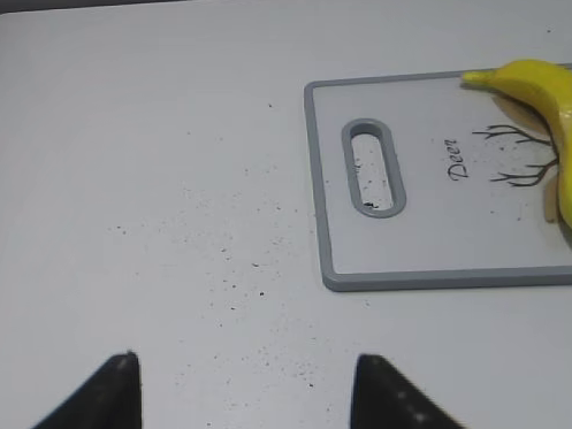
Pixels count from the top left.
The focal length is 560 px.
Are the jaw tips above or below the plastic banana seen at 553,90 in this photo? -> Below
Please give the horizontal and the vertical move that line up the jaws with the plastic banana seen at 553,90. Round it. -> Right: 0.24 metres, then up: 0.03 metres
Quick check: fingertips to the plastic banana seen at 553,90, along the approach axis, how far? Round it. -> About 0.36 metres
